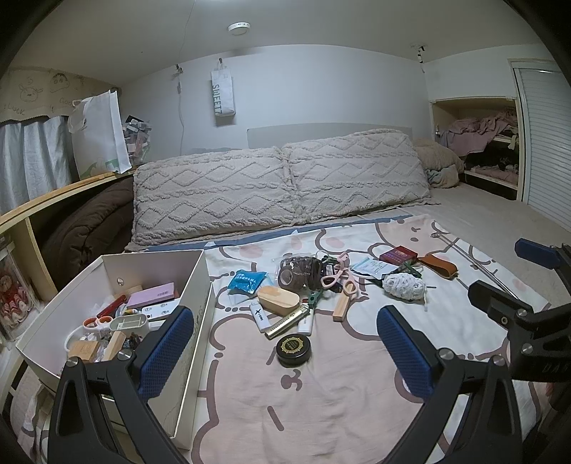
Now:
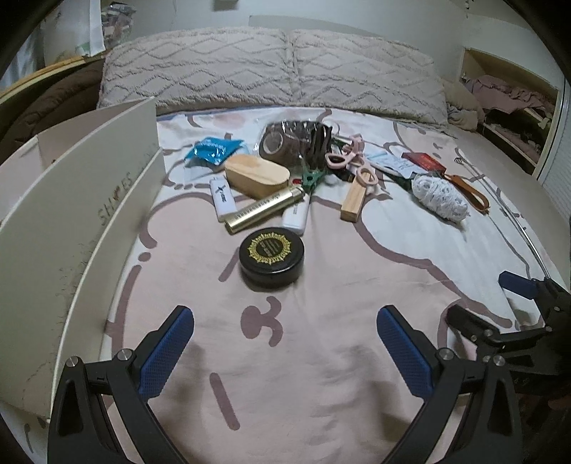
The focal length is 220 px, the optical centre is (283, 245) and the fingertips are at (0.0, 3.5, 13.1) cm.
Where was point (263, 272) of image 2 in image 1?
[290, 357]
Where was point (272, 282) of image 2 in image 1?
[295, 362]
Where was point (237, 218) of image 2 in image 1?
[271, 330]
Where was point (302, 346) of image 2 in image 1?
[312, 389]
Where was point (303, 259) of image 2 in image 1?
[310, 348]
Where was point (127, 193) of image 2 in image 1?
[203, 318]
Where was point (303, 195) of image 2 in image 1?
[309, 310]
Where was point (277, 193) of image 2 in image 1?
[293, 312]
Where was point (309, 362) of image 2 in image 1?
[317, 396]
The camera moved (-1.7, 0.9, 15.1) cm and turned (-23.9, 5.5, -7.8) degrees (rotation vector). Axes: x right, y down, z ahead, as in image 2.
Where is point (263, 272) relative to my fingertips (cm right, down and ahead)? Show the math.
In image 1: (290, 357)
Lens distortion: too large to triangulate
Depth by eye ≈ 14.5 cm
Right of the camera = (x - centre x) * depth / focal length = (263 - 283) * 14.5 / 220 = -1.3 cm
Down from the camera = (y - centre y) * depth / focal length = (272 - 245) * 14.5 / 220 = 1.8 cm
From the fingertips = (right, down, depth) - fingertips = (-1.3, 1.8, 14.5) - (0.0, 3.5, 13.1) = (-1.3, -1.7, 1.4) cm
Between the fingers? no
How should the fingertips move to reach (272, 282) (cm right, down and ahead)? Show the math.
In image 1: (295, 362)
Lens distortion: too large to triangulate
Depth by eye ≈ 14.9 cm
Right of the camera = (x - centre x) * depth / focal length = (272 - 283) * 14.9 / 220 = -0.7 cm
Down from the camera = (y - centre y) * depth / focal length = (282 - 245) * 14.9 / 220 = 2.5 cm
From the fingertips = (right, down, depth) - fingertips = (-0.7, 2.5, 14.9) - (0.0, 3.5, 13.1) = (-0.7, -1.0, 1.8) cm
Between the fingers? no
